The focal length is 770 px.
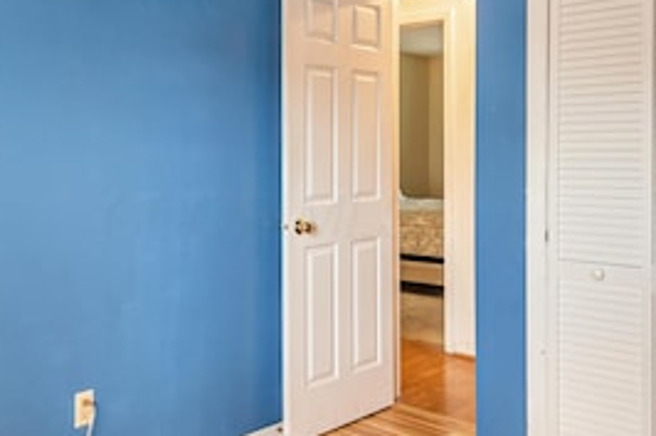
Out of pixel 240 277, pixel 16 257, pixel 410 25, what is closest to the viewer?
pixel 16 257

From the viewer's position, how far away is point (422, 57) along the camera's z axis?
9108 millimetres

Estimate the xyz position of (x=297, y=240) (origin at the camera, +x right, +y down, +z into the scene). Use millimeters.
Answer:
(-140, 94, 3287)

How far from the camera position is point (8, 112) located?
2.37m

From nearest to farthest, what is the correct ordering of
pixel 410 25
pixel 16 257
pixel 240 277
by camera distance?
pixel 16 257 < pixel 240 277 < pixel 410 25

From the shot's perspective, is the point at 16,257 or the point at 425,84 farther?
the point at 425,84

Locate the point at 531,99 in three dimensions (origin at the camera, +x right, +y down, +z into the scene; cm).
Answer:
(65, -39, 259)

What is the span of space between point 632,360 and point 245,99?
1764mm

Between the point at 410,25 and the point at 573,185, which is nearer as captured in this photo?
the point at 573,185

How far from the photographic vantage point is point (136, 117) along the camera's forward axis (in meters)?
2.78

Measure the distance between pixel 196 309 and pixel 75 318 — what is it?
0.56 m

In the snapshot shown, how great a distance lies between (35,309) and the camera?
2.48 meters

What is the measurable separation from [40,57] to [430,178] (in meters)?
6.80

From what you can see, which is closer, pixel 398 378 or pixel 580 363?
pixel 580 363

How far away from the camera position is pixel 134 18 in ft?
9.06

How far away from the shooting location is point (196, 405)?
306 cm

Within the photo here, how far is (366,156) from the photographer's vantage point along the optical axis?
3.69 meters

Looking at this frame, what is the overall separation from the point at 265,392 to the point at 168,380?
0.56 metres

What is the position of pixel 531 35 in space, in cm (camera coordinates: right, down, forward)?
(65, -59, 258)

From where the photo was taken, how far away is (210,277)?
10.2 feet

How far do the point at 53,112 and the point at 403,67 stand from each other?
6718mm

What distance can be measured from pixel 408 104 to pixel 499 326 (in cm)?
657

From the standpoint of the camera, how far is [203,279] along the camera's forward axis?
3.08m
